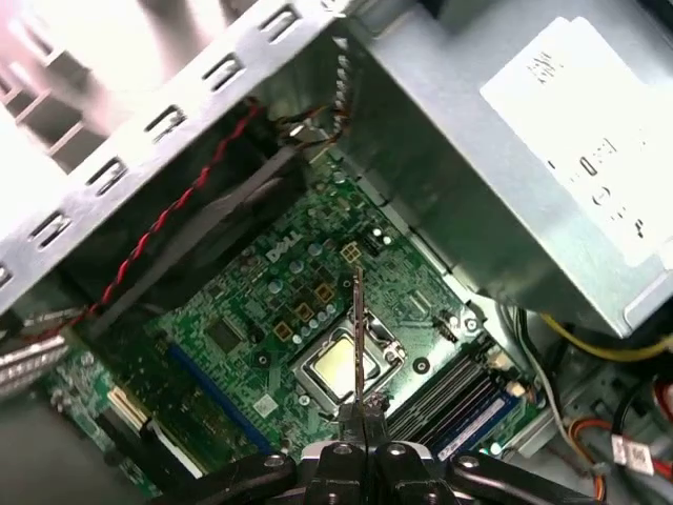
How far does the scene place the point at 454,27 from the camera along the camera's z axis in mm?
134

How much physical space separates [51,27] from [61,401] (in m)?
0.249

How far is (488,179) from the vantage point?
0.136m

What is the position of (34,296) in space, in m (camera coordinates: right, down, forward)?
(-0.099, 0.012, 0.135)

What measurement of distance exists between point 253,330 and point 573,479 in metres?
0.255

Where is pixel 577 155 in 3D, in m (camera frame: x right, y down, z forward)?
(0.080, -0.034, 0.137)

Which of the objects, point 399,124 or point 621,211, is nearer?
point 621,211

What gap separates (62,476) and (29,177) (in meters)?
0.195

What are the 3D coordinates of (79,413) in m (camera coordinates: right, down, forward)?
(-0.170, 0.103, 0.273)

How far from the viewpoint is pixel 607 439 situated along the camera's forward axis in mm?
243

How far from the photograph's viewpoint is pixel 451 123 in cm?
13.5

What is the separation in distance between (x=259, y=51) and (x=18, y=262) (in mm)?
91

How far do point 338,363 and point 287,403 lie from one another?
0.145 ft

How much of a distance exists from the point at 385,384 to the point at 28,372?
0.709 feet

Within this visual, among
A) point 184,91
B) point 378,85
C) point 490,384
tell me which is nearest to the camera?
point 184,91

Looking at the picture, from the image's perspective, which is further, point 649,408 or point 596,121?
point 649,408

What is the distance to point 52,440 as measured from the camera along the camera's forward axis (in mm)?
254

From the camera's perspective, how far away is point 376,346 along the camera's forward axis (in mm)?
275

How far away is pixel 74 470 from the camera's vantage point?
0.250 metres

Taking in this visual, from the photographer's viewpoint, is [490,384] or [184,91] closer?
[184,91]

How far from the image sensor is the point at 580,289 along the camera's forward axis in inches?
5.44

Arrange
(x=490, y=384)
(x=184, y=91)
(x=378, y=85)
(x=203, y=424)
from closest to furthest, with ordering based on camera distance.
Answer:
(x=184, y=91) < (x=378, y=85) < (x=203, y=424) < (x=490, y=384)

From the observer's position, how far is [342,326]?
0.272 meters
